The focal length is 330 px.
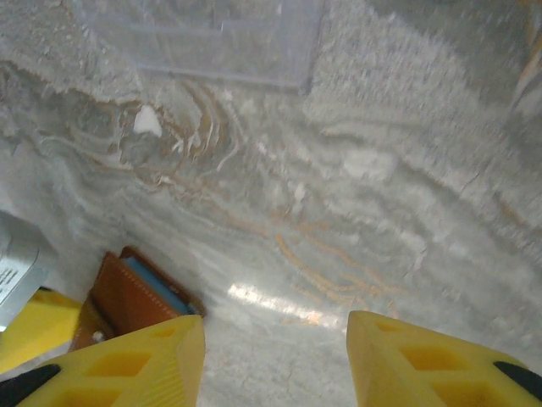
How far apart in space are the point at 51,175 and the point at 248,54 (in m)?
0.175

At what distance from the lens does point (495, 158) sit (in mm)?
139

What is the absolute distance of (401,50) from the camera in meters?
0.145

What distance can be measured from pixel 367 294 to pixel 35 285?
0.515 feet

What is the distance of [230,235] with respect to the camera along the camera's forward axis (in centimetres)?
19.3

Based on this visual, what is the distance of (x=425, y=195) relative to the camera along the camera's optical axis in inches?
5.95

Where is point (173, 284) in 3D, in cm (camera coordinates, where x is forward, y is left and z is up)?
(21.4, 6.4, -5.2)

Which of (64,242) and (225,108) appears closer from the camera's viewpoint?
(225,108)

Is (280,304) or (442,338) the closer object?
(442,338)

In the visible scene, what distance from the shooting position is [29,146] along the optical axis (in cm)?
24.5

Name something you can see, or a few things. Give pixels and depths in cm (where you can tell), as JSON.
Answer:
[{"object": "clear plastic tray", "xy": [220, 38]}, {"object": "card holder", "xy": [127, 297], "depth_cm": 20.6}]

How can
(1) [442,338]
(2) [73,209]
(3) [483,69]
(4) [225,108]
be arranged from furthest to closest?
(2) [73,209]
(4) [225,108]
(3) [483,69]
(1) [442,338]

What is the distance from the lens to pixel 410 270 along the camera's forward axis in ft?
0.520

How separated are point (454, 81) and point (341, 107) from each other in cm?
4.8

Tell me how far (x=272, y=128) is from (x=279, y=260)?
0.072 m

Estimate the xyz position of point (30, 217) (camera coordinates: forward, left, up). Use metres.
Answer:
(0.257, 0.190, -0.011)

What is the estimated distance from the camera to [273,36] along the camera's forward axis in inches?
6.49

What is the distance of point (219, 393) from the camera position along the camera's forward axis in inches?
8.43
